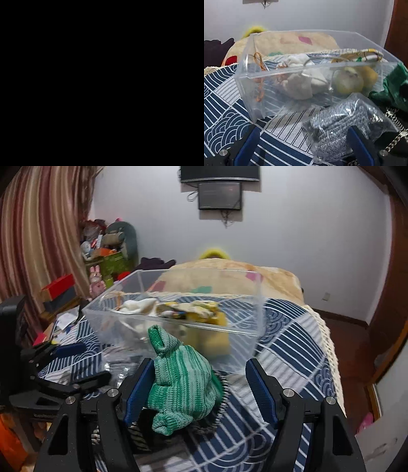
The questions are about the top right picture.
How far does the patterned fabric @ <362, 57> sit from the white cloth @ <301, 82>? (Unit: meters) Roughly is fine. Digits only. 0.09
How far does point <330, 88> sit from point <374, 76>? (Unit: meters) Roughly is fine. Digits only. 0.07
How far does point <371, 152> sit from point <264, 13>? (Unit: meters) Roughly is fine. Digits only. 1.54
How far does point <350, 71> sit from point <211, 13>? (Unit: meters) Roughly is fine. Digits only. 1.63
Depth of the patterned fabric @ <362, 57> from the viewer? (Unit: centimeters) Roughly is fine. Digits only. 15
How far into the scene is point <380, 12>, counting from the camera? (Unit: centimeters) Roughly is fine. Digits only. 160
